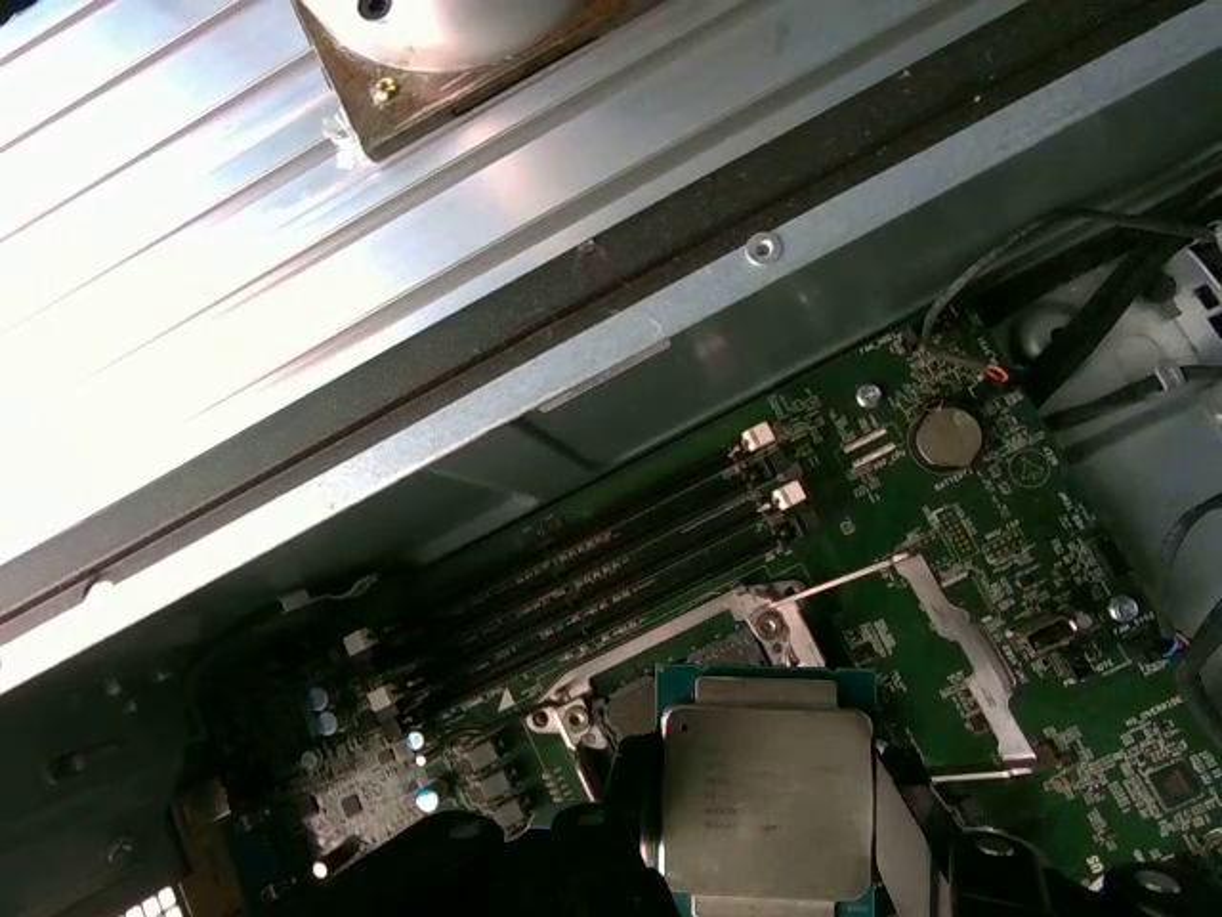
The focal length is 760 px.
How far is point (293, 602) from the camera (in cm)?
22.6
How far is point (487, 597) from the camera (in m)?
0.261
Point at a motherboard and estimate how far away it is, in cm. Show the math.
Position in the image: (884, 516)
Edge pixels: (325, 621), (1148, 601)
Apparent size = √((1148 - 325)² + (621 - 601)²) = 823 px
Real size ≈ 26.9 cm
Distance = focal length · real size / apparent size = 760 · 26.9 / 823 = 24.8 cm
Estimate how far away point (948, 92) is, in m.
0.104
